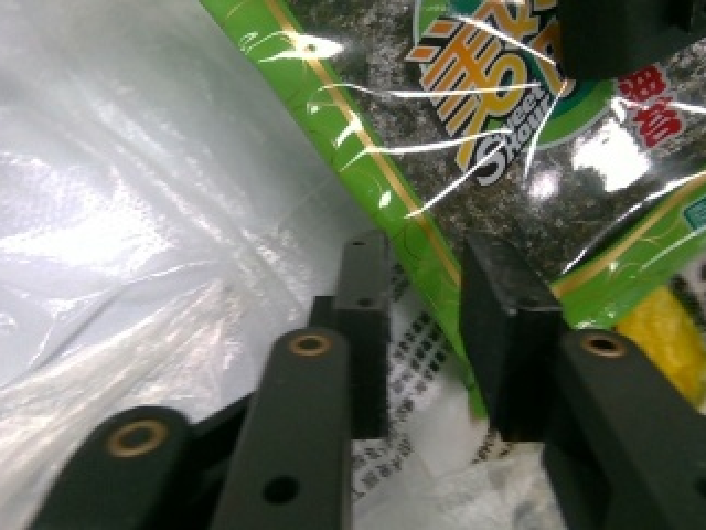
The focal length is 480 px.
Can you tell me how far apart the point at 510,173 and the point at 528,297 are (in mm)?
53

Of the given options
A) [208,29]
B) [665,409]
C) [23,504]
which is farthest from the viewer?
[208,29]

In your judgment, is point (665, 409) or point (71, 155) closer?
point (665, 409)

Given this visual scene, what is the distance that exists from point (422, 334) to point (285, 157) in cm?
5.8

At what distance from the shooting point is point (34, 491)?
83 millimetres

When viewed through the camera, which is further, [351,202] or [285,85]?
[351,202]

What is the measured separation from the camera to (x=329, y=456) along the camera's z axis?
0.163 ft

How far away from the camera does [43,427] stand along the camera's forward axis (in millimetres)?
86

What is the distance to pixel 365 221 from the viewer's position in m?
0.133

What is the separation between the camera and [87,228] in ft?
0.329

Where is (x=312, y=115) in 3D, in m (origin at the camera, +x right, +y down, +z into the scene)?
(-0.009, -0.033, 0.108)

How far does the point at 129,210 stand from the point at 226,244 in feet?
0.070

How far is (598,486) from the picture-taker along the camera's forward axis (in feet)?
0.192

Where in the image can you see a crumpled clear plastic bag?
[76,221]

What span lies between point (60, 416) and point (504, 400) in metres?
0.077

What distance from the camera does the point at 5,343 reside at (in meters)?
0.089

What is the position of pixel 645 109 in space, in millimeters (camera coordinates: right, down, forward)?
(74, -39, 116)

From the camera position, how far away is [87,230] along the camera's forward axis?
0.100 meters
